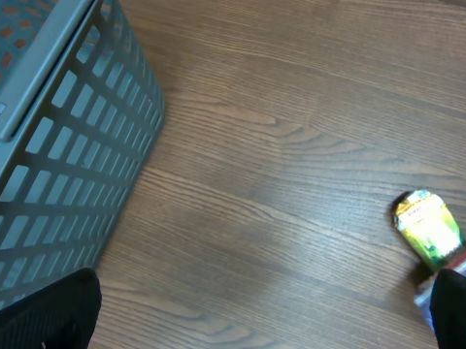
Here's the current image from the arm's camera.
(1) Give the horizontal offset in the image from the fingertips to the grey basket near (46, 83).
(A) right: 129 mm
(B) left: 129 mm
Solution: B
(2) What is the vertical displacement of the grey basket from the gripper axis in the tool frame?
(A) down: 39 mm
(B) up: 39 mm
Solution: B
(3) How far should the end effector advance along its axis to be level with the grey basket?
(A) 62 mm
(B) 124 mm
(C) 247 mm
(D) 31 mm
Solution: B
